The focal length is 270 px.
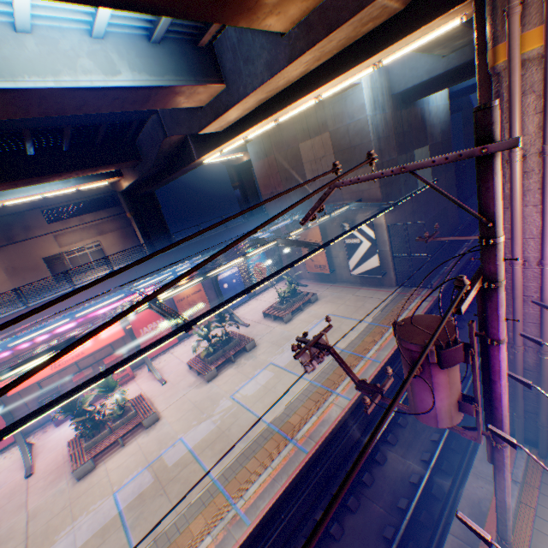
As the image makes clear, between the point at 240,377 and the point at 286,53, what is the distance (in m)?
15.1

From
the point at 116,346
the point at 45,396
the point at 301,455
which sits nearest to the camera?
the point at 301,455

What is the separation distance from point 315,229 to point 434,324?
1937cm

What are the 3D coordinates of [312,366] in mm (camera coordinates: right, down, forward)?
(872, 2127, 6273)

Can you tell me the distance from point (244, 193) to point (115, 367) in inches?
1284

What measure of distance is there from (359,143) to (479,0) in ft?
40.8

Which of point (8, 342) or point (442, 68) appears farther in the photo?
point (442, 68)

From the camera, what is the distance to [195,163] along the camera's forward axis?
17.7m

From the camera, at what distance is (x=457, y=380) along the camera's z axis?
4.19 meters

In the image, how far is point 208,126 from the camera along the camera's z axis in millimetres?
12578

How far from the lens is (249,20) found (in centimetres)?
712

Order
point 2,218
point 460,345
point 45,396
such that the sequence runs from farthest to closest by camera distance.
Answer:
1. point 2,218
2. point 45,396
3. point 460,345

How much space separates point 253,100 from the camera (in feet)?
35.5

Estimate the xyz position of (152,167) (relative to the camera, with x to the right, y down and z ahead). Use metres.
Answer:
(-8.22, -7.23, 18.59)

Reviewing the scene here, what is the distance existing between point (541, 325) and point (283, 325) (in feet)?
48.6

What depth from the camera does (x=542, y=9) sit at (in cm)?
510

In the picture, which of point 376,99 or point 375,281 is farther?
point 375,281

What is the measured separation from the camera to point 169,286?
194 centimetres

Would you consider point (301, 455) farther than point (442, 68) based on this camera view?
No

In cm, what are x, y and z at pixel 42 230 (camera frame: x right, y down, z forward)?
(-2726, -509, 3225)

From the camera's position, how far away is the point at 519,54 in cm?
542

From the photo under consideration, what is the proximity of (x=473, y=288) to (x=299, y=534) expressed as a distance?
35.0 feet

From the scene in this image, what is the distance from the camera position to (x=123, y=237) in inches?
1490
